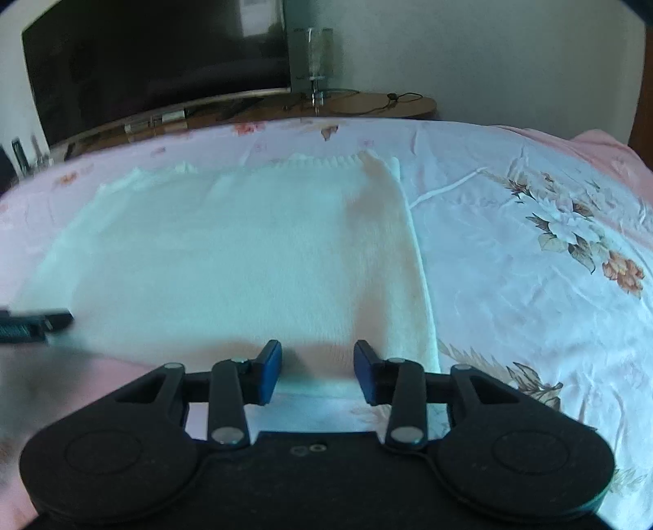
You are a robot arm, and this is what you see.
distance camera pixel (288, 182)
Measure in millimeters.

I'd estimate 305 mm.

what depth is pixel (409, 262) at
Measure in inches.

Close to 8.3 in.

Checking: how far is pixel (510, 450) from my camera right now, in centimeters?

It's 4.5 cm away.

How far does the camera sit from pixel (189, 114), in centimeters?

Roughly 93.0 cm.

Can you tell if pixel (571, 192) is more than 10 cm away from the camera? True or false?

True

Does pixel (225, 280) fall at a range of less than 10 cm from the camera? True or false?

False

